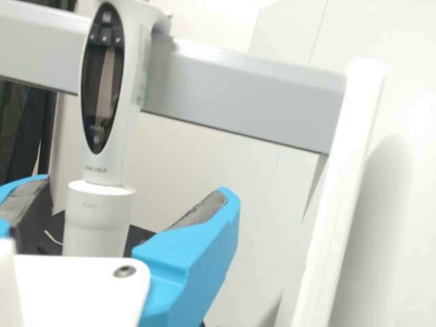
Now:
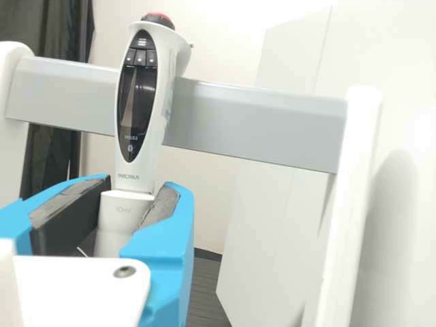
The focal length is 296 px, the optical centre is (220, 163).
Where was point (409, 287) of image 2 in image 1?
[395, 282]
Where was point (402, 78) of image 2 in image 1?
[403, 58]
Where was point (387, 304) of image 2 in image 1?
[369, 298]
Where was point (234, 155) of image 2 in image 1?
[217, 127]
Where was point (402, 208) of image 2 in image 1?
[392, 198]
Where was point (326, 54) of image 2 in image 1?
[322, 33]
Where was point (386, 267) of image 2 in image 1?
[371, 259]
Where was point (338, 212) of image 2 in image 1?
[328, 196]
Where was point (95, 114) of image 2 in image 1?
[59, 68]
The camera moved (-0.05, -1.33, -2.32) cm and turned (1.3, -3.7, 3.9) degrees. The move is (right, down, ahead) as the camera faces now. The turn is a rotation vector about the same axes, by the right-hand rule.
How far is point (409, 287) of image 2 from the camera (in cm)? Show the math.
Match in image 1: (395, 282)
Lens distortion: small
With the camera's turn undone = (395, 282) rotated by (-1.3, 3.7, -3.9) degrees = (432, 282)
Shift in x = 432 − 409 = 23 px
Pixels from centre = 432 − 220 = 212 px
Depth = (focal length × move right − pixels from centre × move ahead) / shift = (296 × (-0.05) − 212 × (-2.32)) / 23 = (-14.8 − (-491.84)) / 23 = 477.04 / 23 = 20.7 cm
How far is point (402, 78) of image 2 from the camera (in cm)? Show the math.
Match in image 1: (403, 58)
Lens distortion: small
With the camera's turn undone = (403, 58) rotated by (-1.3, 3.7, -3.9) degrees = (421, 48)
Shift in y = 48 − 78 = -30 px
Pixels from centre = 48 − 163 = -115 px
Depth = (focal length × move down − pixels from centre × move ahead) / shift = (296 × (-1.33) − (-115) × (-2.32)) / (-30) = (-393.68 − 266.8) / (-30) = -660.48 / (-30) = 22.0 cm
